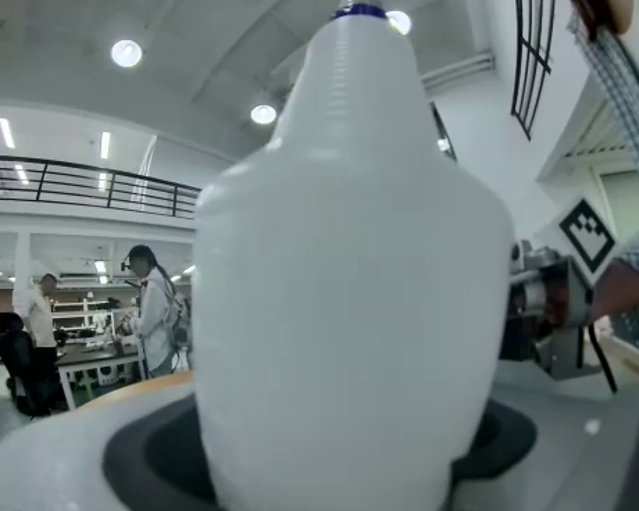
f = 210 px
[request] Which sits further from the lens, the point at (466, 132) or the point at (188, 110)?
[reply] The point at (188, 110)
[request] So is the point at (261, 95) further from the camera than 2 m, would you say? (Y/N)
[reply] Y
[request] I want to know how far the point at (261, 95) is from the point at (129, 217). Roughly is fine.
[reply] Approx. 3.5 m
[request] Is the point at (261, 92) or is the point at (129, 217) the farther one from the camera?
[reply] The point at (261, 92)
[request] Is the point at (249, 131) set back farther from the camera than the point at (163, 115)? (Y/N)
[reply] Y
